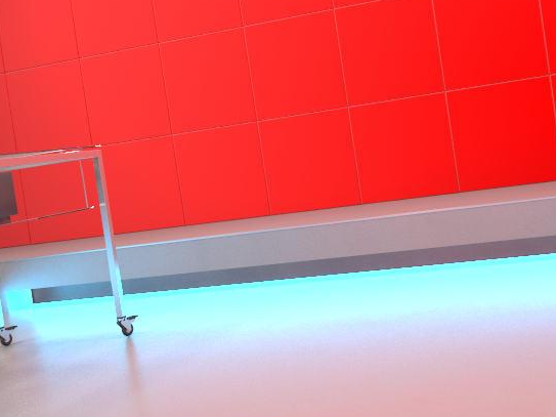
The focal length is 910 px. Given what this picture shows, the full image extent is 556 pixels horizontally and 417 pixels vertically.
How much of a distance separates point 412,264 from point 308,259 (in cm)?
45

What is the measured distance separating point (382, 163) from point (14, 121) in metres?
2.18

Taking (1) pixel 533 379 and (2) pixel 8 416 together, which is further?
(2) pixel 8 416

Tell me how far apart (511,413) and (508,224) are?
1855mm

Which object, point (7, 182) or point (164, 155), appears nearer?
point (7, 182)

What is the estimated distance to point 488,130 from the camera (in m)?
4.33

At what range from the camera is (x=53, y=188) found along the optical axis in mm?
5228

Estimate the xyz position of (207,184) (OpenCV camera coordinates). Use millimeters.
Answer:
(-378, -127, 4890)

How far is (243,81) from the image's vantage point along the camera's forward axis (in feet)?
15.6

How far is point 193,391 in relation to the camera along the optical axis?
2360 millimetres

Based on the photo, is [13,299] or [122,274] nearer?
[122,274]

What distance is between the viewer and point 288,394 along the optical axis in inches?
86.1

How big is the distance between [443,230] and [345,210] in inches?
31.1

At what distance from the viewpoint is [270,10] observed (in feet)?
15.3

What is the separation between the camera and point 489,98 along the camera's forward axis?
4.31 m

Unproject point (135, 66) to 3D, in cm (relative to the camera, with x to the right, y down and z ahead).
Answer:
(-78, -78, 496)

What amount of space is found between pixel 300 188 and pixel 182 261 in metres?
0.89

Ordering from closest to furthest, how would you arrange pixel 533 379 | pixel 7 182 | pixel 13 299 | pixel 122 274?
pixel 533 379 → pixel 7 182 → pixel 122 274 → pixel 13 299

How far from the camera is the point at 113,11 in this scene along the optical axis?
16.3ft

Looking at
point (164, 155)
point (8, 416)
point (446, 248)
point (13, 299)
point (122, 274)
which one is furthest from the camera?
point (164, 155)

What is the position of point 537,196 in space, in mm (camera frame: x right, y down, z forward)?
(1041, -49, 3613)

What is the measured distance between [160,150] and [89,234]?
2.17ft

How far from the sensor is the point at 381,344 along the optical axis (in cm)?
256
